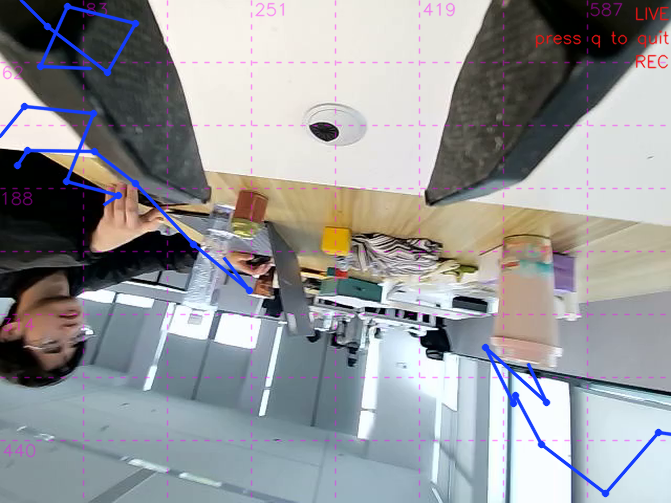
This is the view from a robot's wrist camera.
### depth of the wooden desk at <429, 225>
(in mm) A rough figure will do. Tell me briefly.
Maybe 511 mm.

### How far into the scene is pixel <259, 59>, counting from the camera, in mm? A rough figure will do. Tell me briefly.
About 241 mm.

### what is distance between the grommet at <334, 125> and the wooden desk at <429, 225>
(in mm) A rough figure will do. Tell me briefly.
Looks like 282 mm.

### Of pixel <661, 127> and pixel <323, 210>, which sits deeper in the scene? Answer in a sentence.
It's pixel <323, 210>.

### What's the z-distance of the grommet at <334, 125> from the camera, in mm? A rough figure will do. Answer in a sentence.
I'd say 297 mm.

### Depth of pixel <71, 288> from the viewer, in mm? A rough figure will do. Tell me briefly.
879 mm or so.

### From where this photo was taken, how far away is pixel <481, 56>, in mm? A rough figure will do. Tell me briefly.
Approximately 69 mm.

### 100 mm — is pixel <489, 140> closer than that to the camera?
Yes

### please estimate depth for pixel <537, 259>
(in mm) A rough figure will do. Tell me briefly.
Roughly 463 mm.

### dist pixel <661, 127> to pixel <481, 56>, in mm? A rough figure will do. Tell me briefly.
Roughly 276 mm.

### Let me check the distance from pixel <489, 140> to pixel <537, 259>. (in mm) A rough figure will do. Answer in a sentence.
That's roughly 486 mm.

